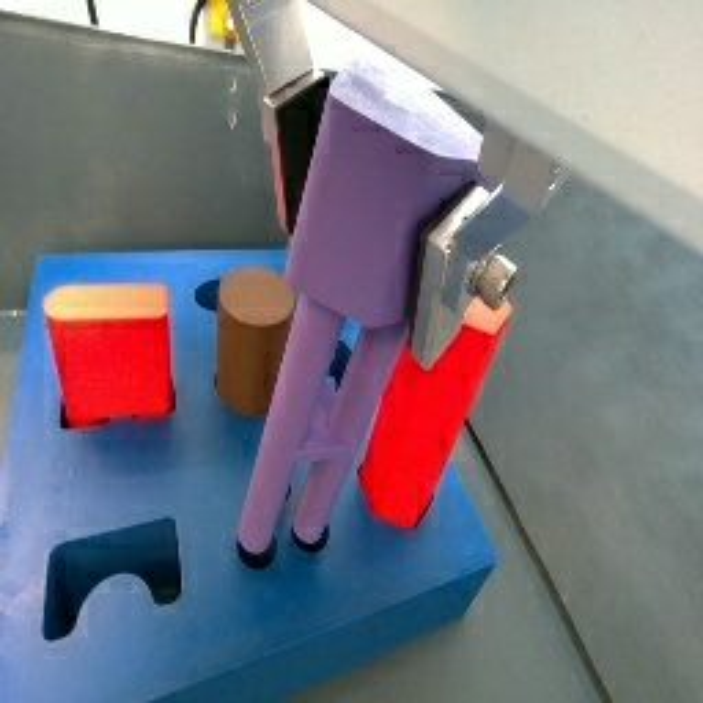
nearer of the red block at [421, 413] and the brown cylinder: red block
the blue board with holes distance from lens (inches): 7.1
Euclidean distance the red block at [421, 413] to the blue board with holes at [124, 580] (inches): 5.4
